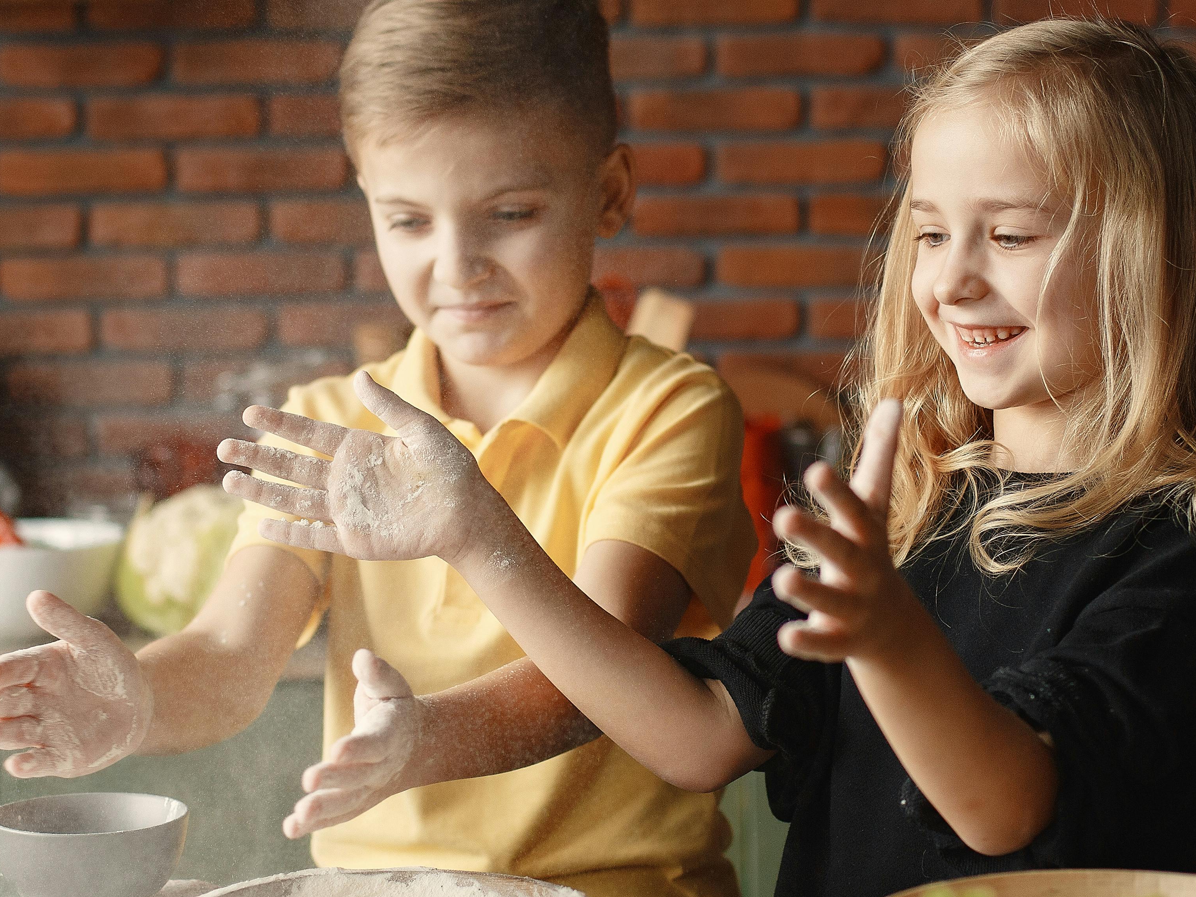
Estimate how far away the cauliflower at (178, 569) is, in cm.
206.8
